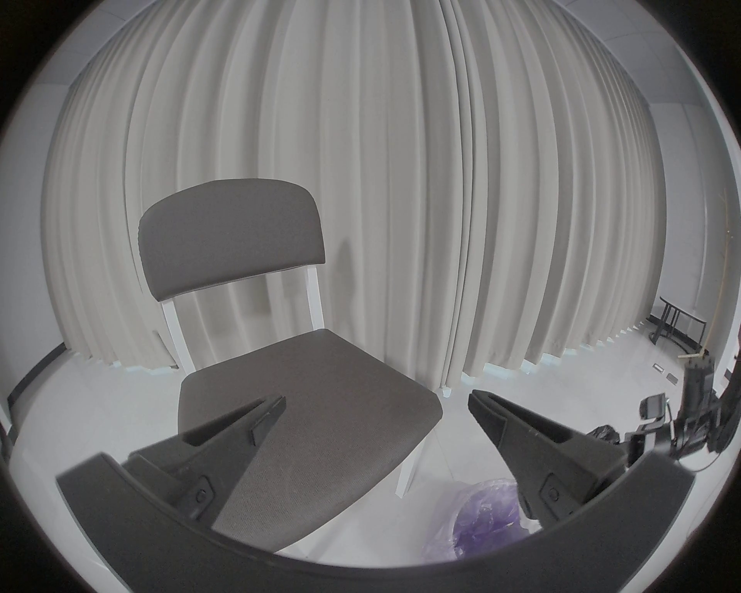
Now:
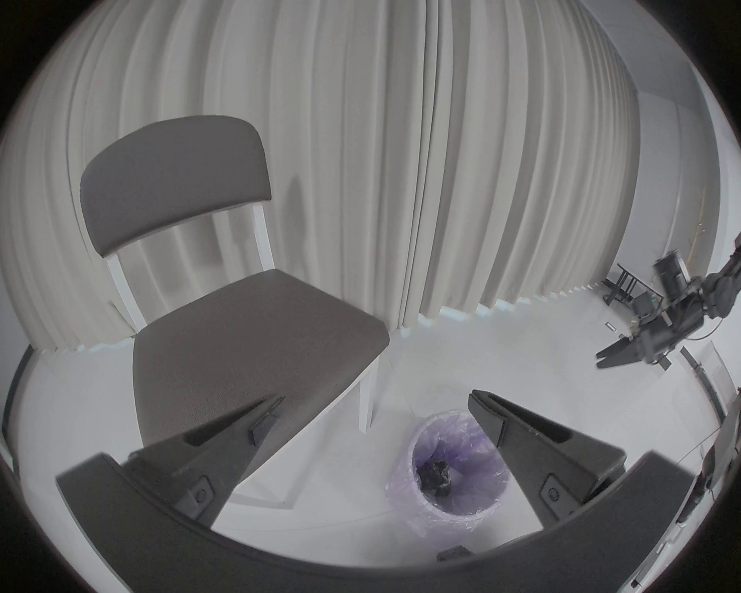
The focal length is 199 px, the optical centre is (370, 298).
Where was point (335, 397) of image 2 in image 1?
[389, 471]
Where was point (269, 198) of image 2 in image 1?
[323, 261]
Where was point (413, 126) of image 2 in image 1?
[454, 188]
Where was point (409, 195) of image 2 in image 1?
[454, 256]
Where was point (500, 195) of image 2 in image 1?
[541, 247]
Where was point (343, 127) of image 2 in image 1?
[388, 191]
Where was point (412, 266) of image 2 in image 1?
[457, 325]
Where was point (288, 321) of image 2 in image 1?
[341, 388]
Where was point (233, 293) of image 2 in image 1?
[284, 351]
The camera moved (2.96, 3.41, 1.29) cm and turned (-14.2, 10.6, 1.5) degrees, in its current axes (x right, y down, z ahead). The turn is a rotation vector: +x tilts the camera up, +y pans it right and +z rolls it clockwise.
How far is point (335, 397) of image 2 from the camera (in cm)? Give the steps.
Match in image 1: (389, 471)
Lens distortion: too large to triangulate
Depth by eye ≈ 22.6 cm
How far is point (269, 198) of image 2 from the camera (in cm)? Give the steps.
Match in image 1: (323, 261)
Lens distortion: too large to triangulate
Depth by eye ≈ 40.5 cm
